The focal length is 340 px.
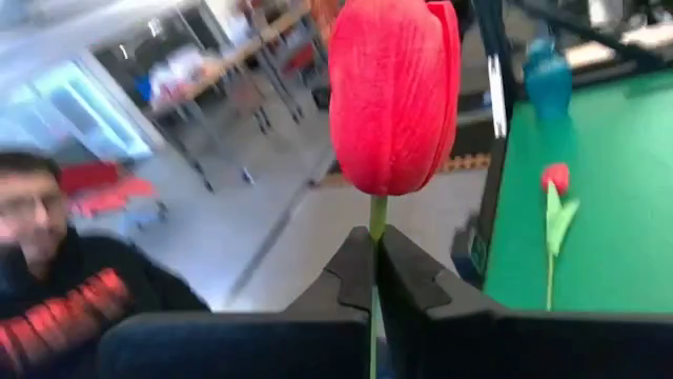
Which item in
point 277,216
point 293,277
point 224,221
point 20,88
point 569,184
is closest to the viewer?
point 569,184

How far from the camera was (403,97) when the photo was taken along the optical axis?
0.081 m

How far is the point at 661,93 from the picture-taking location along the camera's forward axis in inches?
21.08

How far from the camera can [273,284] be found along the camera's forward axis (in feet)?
6.814

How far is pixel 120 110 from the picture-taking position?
482.6 cm

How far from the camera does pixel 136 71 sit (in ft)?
15.718

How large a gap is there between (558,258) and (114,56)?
5.709 m

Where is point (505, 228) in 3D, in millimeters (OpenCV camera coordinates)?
(242, 60, 482)

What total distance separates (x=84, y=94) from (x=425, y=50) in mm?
5847

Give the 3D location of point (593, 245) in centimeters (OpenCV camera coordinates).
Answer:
(30.8, 7.1, 40.2)

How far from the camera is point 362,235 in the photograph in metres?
0.096

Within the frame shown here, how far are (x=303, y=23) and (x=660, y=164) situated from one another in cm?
473.9

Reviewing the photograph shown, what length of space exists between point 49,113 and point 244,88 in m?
2.578

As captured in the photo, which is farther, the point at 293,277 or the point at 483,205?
the point at 293,277

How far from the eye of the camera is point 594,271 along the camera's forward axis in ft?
1.245

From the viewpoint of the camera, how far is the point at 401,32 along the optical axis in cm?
7.7

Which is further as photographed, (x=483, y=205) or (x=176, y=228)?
(x=176, y=228)
